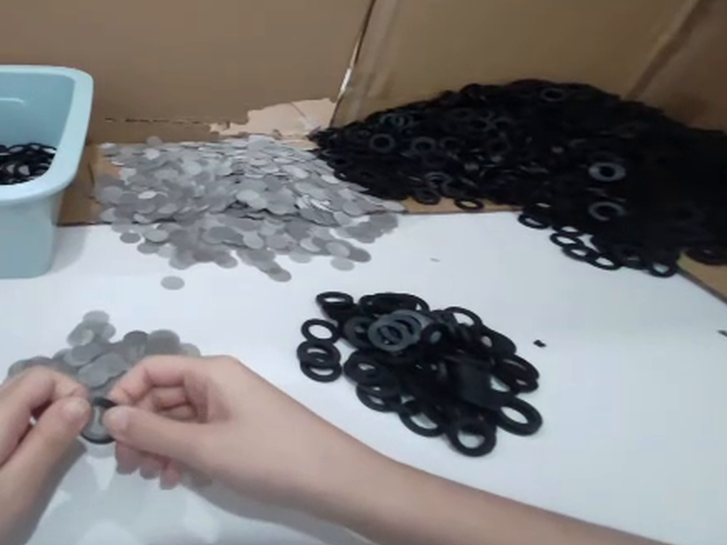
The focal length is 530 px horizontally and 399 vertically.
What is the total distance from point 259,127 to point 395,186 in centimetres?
17.6

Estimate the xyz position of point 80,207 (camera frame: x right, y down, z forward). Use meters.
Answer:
(-0.229, -0.064, 0.414)

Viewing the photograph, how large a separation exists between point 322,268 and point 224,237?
8.0 centimetres

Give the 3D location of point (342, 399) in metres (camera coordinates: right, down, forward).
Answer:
(-0.016, 0.094, 0.354)

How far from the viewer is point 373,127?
58.6 centimetres

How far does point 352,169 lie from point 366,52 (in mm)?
163

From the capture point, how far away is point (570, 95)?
650mm

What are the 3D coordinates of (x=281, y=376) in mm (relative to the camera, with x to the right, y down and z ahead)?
(-49, 82, 352)

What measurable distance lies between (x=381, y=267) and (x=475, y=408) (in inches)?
5.65

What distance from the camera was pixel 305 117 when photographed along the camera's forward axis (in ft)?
2.155

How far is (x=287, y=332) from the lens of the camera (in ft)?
1.234

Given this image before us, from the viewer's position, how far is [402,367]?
374 mm

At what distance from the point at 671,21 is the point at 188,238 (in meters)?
0.583

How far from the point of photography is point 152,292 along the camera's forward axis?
369 mm

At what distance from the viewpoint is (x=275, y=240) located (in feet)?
1.469

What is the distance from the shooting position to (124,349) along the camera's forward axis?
322 millimetres

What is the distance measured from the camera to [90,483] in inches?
10.45
